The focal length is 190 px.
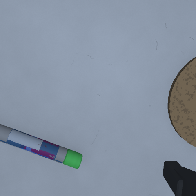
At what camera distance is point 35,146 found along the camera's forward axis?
15.4cm

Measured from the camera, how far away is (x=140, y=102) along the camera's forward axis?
166mm

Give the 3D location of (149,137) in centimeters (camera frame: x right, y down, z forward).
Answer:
(4.6, 3.5, 17.3)

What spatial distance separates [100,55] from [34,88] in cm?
6.2

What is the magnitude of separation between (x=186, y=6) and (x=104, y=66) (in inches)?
3.13

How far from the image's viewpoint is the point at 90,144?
0.170 m

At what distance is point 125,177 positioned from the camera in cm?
17.9

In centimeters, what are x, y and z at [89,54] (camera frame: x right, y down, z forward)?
(-0.7, -3.5, 15.6)

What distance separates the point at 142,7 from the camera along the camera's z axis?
151 millimetres

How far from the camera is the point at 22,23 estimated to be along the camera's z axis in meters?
0.148

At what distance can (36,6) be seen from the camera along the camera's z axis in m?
0.146

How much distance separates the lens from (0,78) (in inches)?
6.09

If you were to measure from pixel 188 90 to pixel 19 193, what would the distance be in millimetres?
177

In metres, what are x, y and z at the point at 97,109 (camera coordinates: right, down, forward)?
(0.000, 0.010, 0.165)

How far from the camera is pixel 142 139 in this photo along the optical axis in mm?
173

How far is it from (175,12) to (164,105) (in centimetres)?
7.5
